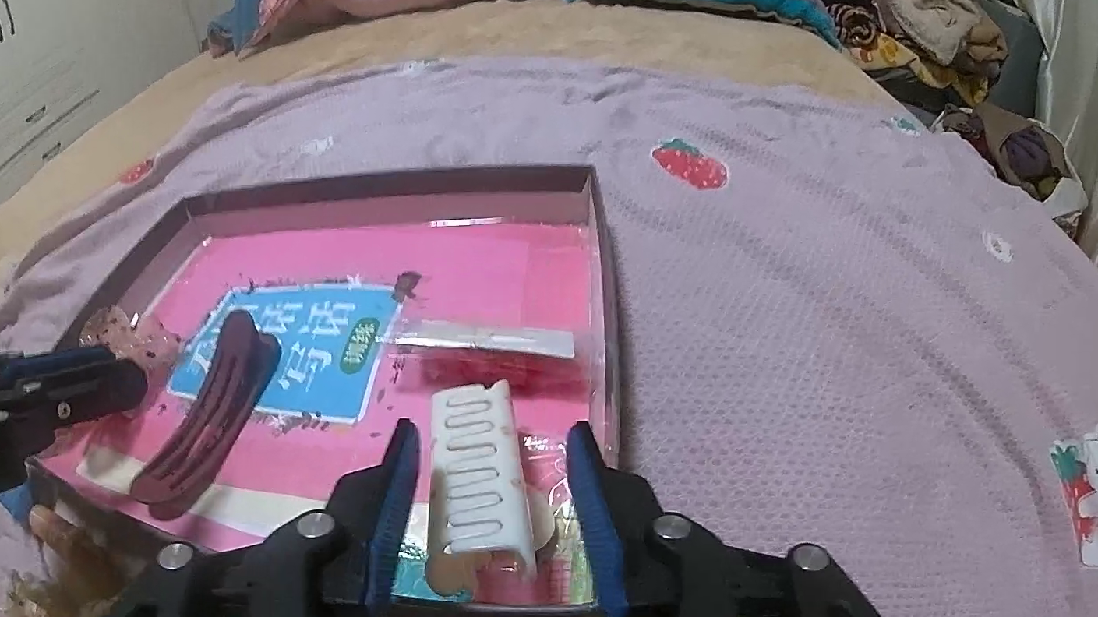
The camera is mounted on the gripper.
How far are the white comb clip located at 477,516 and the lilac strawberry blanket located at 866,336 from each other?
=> 8.0 inches
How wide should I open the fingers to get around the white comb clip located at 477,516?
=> 1.0 inches
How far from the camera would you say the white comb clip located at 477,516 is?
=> 4.6 inches
